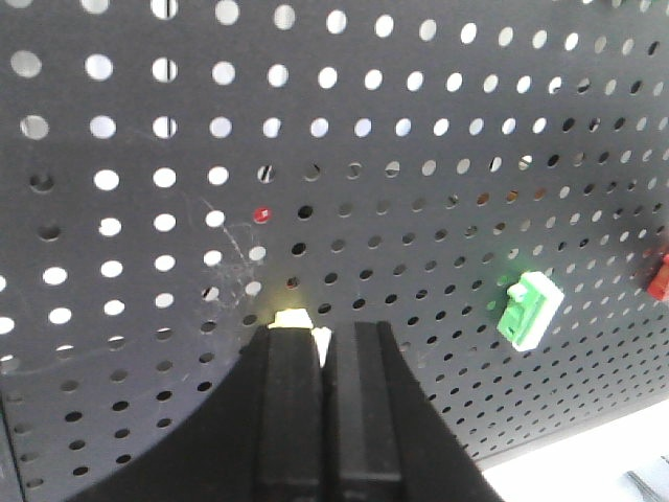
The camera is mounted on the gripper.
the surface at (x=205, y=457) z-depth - 6.7 centimetres.
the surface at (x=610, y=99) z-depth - 21.6 centimetres.
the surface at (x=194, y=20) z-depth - 13.8 centimetres.
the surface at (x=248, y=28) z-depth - 14.5 centimetres.
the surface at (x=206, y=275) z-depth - 18.1 centimetres.
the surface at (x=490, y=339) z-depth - 27.9 centimetres.
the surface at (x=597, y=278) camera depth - 29.1 centimetres.
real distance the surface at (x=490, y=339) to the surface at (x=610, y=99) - 13.3 centimetres.
